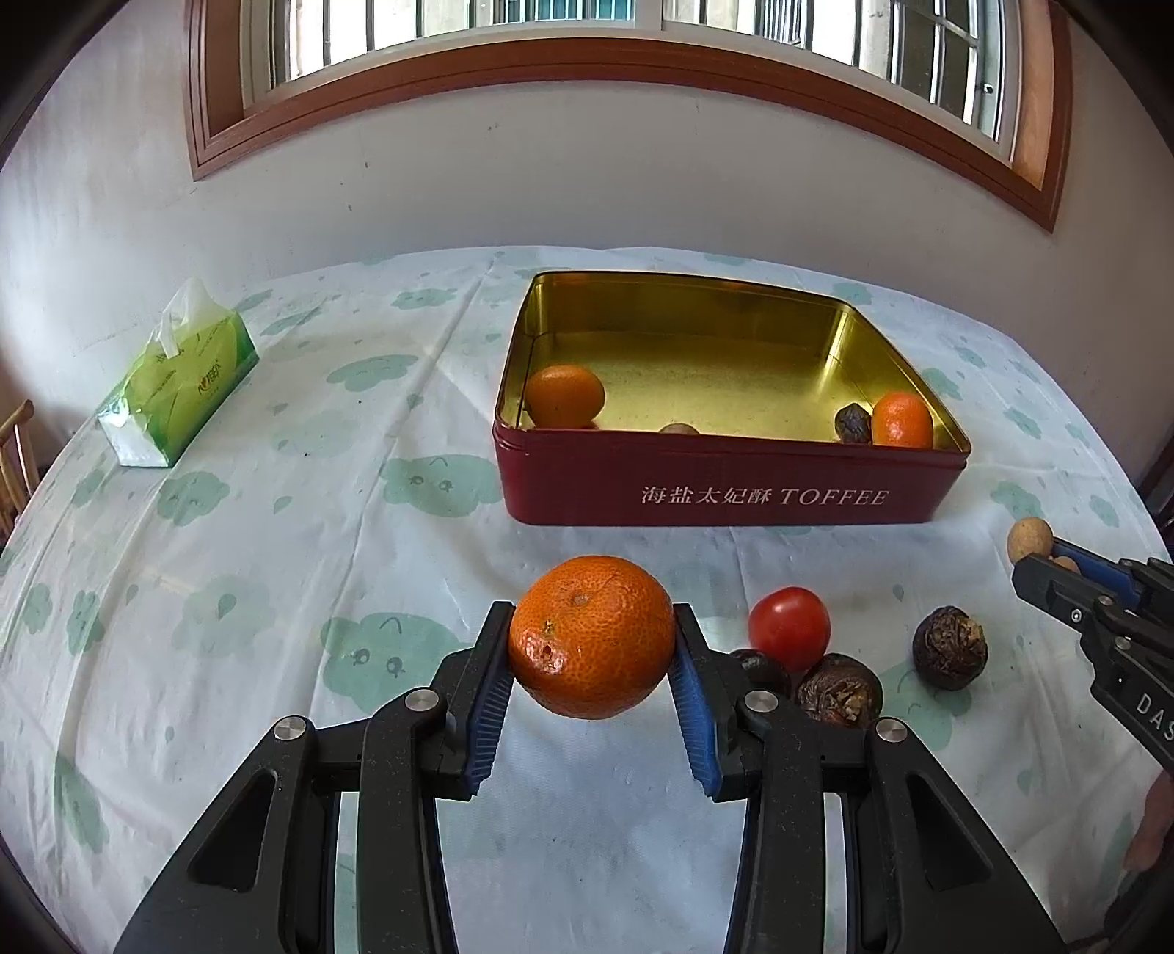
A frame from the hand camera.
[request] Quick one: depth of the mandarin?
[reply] 9.4 centimeters
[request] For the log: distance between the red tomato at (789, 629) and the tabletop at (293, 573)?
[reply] 20.7 centimeters
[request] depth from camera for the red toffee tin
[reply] 18.1 centimeters
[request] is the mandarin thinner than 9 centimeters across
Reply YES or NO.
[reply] YES
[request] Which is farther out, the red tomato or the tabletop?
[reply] The tabletop
